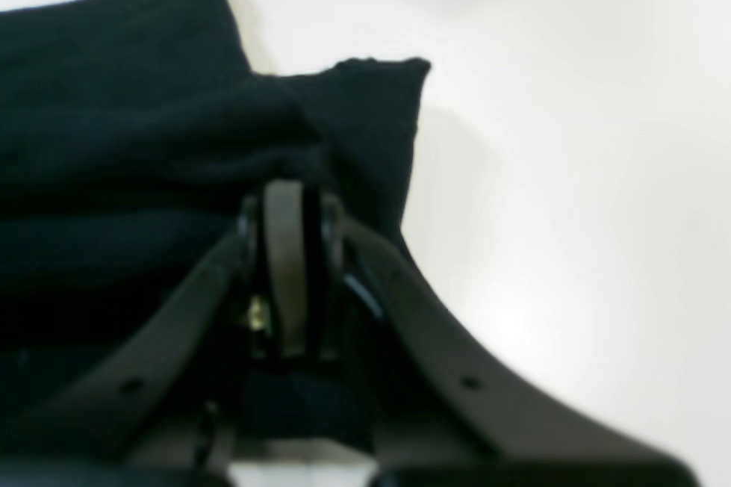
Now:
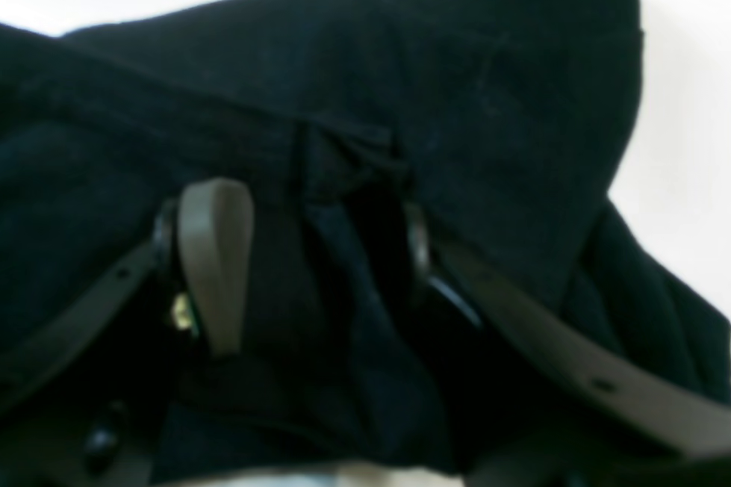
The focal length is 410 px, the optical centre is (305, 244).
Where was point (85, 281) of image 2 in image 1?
[146, 314]
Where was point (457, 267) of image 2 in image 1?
on the gripper
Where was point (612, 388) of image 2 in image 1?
on the gripper
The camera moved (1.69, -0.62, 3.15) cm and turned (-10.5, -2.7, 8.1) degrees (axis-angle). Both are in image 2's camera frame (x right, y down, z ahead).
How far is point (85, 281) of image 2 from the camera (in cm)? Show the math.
Same point in image 1: (146, 314)
Lens distortion: small
Without the rotation = (146, 314) rotated by (10.5, 2.7, -8.1) degrees = (176, 257)
Shift in x = 176 - 85 = 91 px
Pixels from centre = 176 - 305 = -129 px
Depth = (focal length * move right - pixels from centre * move ahead) / shift = (410 * 1.69 - (-129) * 3.15) / 91 = (692.9 - (-406.35)) / 91 = 1099.25 / 91 = 12.1 cm
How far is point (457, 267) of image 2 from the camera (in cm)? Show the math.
Same point in image 1: it moves with the camera, so can't triangulate
Depth ≈ 8.2 cm
